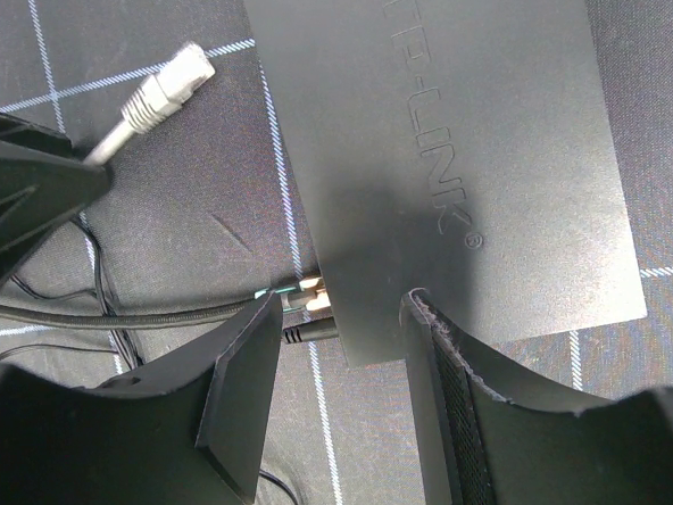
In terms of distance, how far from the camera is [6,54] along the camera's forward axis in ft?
0.69

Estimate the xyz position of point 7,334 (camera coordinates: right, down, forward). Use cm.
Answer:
(-17.5, 4.4, 23.9)

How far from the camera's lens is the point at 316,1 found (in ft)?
0.47

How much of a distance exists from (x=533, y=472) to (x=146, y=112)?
0.18 metres

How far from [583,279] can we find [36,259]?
0.799 feet

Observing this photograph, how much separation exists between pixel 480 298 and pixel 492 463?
3.49 inches

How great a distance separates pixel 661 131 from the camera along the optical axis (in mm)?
144

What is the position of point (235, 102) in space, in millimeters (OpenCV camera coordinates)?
(-41, -61, 183)

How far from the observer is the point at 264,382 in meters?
0.12

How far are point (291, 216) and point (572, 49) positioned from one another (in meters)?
0.11

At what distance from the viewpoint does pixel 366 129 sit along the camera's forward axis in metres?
0.15

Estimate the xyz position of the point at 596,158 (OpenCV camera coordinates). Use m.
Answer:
(0.077, -0.028, 0.129)

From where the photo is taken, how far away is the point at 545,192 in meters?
0.13

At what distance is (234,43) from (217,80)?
0.02 metres

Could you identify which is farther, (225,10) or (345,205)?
(225,10)

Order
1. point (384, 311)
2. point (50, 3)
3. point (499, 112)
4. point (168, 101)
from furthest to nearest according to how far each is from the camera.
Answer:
1. point (50, 3)
2. point (168, 101)
3. point (384, 311)
4. point (499, 112)

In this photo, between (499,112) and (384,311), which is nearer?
(499,112)

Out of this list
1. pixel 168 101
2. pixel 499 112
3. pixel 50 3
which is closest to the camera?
pixel 499 112

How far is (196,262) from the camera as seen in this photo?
201 millimetres

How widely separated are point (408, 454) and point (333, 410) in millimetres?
37

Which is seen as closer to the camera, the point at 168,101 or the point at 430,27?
the point at 430,27

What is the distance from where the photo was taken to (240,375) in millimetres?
96

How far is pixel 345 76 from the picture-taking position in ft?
0.47
